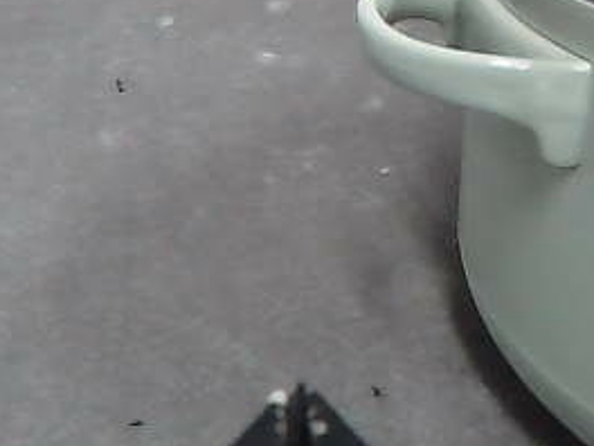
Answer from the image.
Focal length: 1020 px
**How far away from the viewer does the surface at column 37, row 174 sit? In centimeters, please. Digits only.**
43.9

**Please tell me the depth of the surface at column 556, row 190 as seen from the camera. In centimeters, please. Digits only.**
23.9

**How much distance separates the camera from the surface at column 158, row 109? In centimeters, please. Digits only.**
48.3

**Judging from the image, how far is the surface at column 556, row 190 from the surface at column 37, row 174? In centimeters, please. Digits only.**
26.4

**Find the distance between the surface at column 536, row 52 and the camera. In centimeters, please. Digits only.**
23.0

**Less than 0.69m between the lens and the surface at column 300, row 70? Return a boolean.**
True

